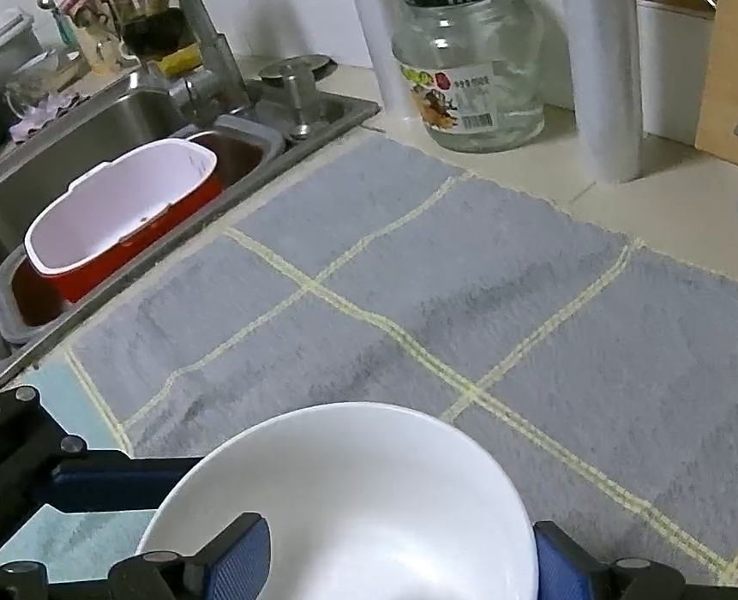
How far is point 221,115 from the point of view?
0.706m

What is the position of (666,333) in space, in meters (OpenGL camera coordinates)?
(0.154, -0.015, -0.306)

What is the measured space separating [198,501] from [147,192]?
0.571m

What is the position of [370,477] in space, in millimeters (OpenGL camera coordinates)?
(0, -51, -178)

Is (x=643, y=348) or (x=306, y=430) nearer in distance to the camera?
(x=306, y=430)

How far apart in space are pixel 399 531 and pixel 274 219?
1.119 ft

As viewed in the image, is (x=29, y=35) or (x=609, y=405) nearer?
(x=609, y=405)

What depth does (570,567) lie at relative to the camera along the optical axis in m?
0.107

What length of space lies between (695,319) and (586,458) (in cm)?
10.6

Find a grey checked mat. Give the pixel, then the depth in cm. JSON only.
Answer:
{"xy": [504, 327], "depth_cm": 33.9}

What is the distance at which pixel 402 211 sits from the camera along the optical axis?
0.446m

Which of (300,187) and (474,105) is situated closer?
(474,105)

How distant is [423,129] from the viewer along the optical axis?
0.537m

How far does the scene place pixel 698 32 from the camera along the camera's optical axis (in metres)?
0.368

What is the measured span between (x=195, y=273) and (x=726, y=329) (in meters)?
0.352

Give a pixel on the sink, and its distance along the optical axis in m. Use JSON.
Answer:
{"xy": [103, 181], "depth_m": 0.660}

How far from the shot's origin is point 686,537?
226 millimetres

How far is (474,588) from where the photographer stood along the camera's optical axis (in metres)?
0.159

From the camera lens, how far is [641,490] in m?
0.247

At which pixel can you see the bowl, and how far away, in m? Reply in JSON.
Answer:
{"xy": [369, 558], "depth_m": 0.179}
